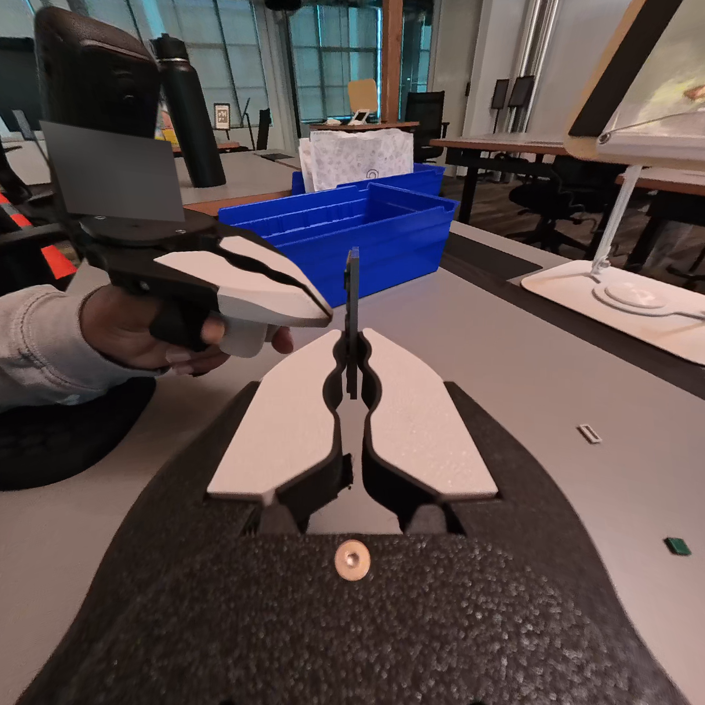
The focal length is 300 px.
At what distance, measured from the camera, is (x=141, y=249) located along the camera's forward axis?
0.517 ft

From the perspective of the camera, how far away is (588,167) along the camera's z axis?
1372 mm

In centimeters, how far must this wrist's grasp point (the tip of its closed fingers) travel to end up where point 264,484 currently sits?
9.0

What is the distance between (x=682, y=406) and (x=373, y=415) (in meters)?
0.32

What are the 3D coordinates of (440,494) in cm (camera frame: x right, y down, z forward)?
(1.9, 3.0, 6.3)

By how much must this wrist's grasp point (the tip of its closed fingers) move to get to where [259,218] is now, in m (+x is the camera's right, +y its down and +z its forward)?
(-0.148, -0.205, 0.328)

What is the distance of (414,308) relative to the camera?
38.9 cm

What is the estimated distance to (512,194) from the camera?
203.6 cm

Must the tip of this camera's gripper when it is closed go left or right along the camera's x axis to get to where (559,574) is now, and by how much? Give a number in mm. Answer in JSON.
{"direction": "right", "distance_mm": 36}

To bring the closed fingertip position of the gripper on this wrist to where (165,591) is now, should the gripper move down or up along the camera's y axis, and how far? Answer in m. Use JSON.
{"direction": "down", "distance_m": 0.046}

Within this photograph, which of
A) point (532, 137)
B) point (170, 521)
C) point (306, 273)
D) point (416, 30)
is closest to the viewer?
point (170, 521)

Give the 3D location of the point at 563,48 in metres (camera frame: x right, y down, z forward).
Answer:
(2.522, -3.627, 3.530)

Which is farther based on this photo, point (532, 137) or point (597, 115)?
point (532, 137)

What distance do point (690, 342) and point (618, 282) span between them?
124 mm

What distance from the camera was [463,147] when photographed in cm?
177.8

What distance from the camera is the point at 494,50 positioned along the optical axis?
382.9cm

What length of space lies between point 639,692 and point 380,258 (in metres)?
0.39

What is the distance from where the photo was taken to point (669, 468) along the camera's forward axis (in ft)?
0.68

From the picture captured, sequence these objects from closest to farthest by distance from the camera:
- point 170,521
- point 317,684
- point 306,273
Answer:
point 317,684, point 170,521, point 306,273

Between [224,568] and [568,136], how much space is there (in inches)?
21.39

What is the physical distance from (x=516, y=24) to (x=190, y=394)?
590.6 cm

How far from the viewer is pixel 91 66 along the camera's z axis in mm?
128

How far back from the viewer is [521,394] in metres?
0.27

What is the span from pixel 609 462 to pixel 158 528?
275 millimetres

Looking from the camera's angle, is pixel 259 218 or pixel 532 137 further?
pixel 532 137

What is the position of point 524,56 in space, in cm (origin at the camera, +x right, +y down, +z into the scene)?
(221.0, -380.0, 380.0)
